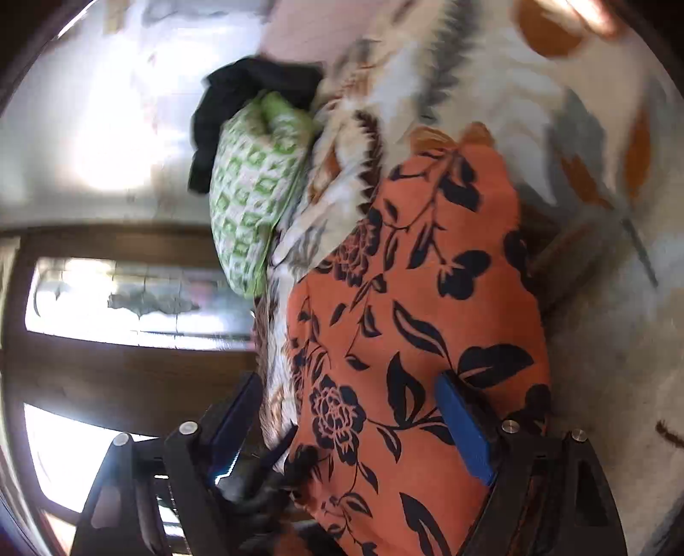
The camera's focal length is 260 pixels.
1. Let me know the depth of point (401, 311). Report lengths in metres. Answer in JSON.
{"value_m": 0.130}
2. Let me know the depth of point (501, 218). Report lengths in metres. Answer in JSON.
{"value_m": 0.089}
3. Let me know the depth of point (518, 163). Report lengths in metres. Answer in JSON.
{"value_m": 0.109}
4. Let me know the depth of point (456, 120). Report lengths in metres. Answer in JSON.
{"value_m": 0.149}
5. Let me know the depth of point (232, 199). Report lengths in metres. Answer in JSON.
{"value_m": 0.466}
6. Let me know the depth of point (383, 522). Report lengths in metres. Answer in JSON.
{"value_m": 0.111}
